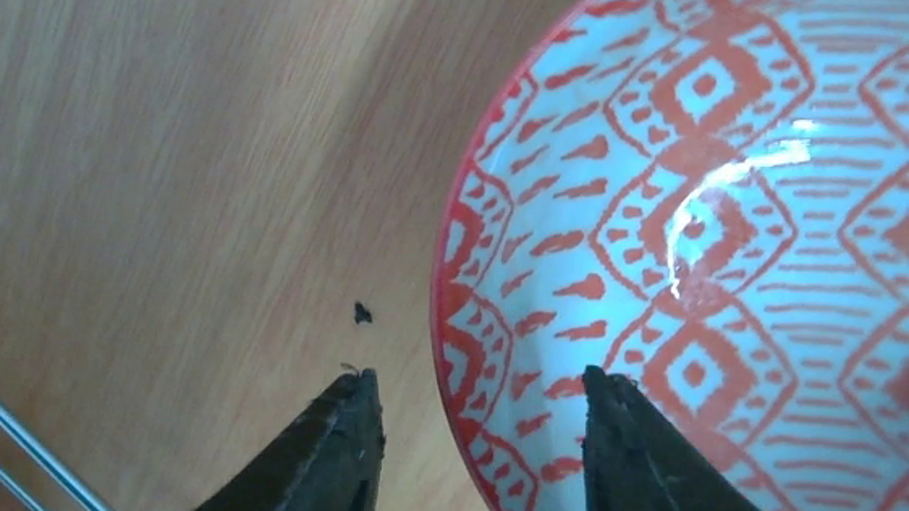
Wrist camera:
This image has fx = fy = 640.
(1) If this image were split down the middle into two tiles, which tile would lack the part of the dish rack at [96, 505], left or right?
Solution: right
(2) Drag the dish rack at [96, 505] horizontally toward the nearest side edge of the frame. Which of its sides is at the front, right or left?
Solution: left
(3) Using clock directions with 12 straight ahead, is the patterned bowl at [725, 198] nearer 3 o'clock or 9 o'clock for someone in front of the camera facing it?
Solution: 9 o'clock
